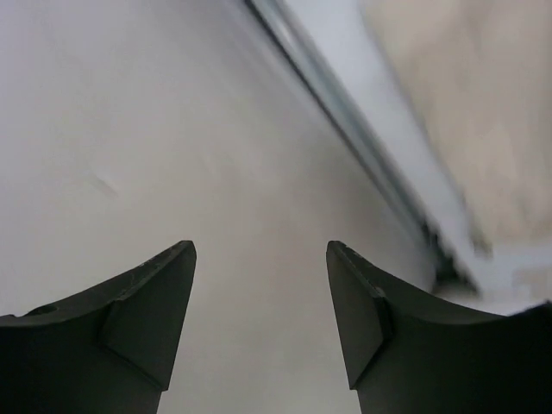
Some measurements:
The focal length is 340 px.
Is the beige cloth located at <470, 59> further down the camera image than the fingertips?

No

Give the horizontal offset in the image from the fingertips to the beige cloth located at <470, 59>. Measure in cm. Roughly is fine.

Right 13 cm

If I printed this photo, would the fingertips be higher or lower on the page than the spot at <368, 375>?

Higher

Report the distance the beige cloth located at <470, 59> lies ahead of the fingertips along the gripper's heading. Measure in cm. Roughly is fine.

12 cm

